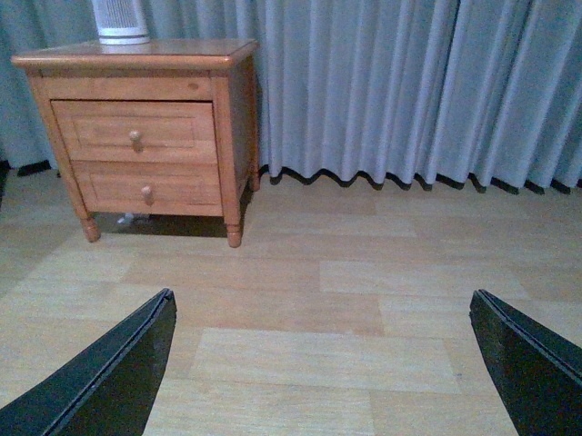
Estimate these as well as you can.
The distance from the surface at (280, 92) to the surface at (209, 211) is 44.7 cm.
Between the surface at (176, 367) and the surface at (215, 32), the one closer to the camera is the surface at (176, 367).
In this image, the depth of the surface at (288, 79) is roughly 108.3 cm.
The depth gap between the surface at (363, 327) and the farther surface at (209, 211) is 14.2 cm.
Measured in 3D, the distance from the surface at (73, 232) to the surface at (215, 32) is 72.8 cm.
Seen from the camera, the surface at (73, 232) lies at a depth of 109.2 cm.
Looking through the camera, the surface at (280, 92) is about 110.8 cm away.
